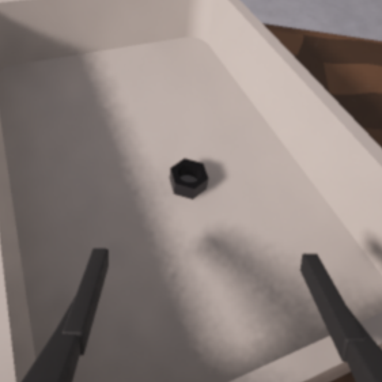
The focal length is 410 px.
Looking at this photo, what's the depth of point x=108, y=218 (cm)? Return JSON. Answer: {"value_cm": 17.9}
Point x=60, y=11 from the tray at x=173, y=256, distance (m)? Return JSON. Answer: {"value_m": 0.152}
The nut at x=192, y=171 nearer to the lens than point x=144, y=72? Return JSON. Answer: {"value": true}
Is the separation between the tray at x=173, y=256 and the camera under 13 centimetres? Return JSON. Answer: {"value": false}
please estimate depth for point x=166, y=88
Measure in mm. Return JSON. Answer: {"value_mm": 234}
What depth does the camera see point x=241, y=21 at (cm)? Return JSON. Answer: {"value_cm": 21.8}
